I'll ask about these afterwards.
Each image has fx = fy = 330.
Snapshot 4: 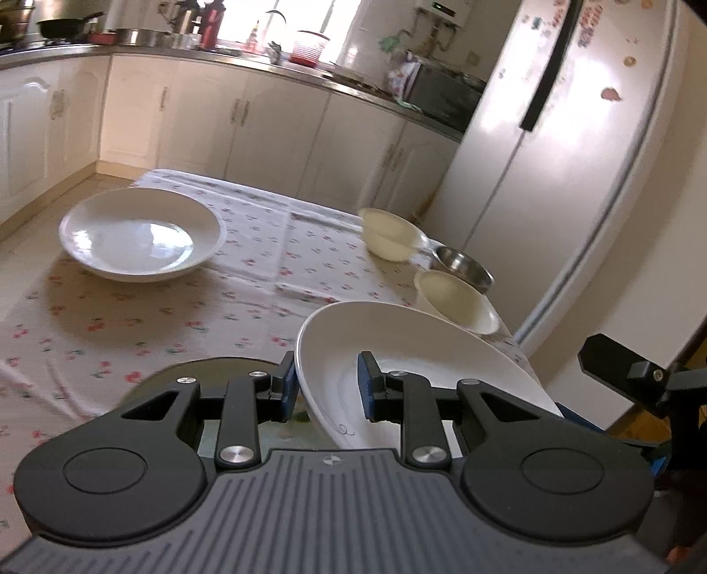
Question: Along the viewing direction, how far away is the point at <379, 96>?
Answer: 137.3 cm

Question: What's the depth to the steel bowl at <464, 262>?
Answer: 49.0 cm

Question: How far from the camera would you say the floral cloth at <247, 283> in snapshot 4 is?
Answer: 32.8 cm

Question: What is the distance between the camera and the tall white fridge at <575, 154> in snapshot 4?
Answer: 54.3 cm

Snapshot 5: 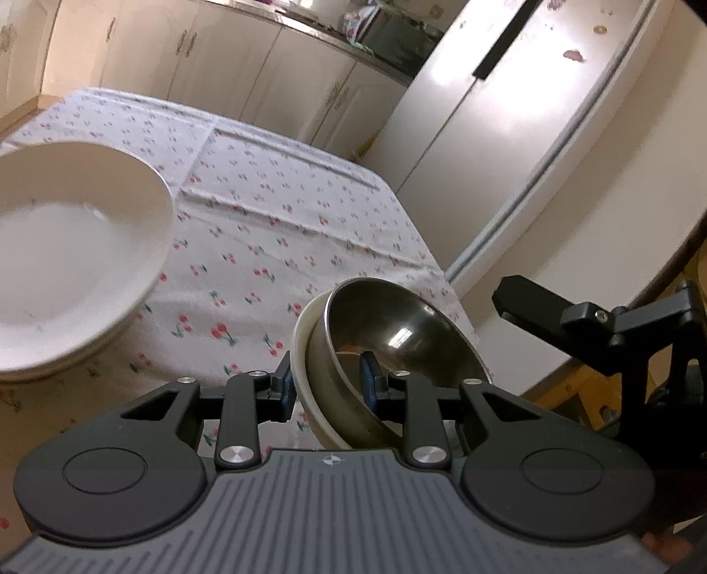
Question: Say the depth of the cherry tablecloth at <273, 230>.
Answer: 27.7 cm

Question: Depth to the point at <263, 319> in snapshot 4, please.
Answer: 29.8 cm

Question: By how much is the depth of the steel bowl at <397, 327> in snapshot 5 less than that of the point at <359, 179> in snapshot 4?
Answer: 137.0 cm

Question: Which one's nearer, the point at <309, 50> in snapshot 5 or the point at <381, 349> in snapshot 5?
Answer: the point at <381, 349> in snapshot 5

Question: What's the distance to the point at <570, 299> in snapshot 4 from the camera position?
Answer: 45.5 cm

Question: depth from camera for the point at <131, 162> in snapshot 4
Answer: 139.7 cm

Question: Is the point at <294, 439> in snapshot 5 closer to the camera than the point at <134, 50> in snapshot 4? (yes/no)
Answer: yes

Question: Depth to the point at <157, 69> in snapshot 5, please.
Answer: 100.5 cm

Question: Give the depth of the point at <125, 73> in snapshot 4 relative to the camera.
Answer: 112.4 cm

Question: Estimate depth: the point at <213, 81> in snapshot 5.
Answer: 111.9 cm

